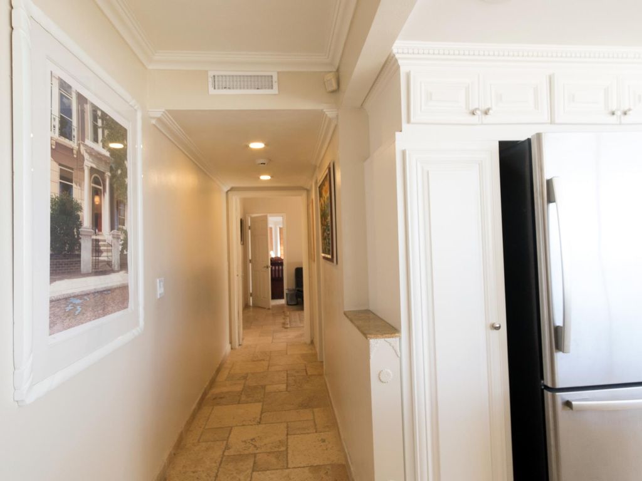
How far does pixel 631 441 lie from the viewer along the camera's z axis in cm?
137

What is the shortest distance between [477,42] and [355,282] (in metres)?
1.35

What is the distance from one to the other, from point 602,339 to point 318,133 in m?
1.98

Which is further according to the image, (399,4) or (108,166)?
(108,166)

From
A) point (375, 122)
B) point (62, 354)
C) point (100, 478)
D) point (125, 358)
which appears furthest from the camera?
point (375, 122)

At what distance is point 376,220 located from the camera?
183 cm

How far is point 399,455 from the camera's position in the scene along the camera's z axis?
1.48 meters

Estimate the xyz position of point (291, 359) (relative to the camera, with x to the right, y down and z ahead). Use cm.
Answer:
(-36, 146, 409)

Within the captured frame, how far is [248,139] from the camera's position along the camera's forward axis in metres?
2.55

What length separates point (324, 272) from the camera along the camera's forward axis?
3.10 metres

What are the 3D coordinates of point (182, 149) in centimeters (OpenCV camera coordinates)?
(-106, -69, 256)

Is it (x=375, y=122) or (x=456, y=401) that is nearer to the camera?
(x=456, y=401)

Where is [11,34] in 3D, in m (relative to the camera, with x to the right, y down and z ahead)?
(-0.86, -0.57, 0.93)

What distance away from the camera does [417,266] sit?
4.89 feet

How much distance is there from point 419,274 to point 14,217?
141cm

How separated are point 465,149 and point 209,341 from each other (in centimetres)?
291

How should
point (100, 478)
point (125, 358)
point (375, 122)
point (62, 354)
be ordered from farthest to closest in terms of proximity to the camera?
point (375, 122) → point (125, 358) → point (100, 478) → point (62, 354)

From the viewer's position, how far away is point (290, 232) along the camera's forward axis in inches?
316

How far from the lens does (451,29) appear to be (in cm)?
143

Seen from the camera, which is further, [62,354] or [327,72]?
[327,72]

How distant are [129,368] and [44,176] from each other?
1028 millimetres

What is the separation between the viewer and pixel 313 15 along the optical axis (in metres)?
1.62

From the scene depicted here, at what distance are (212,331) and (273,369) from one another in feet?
2.69
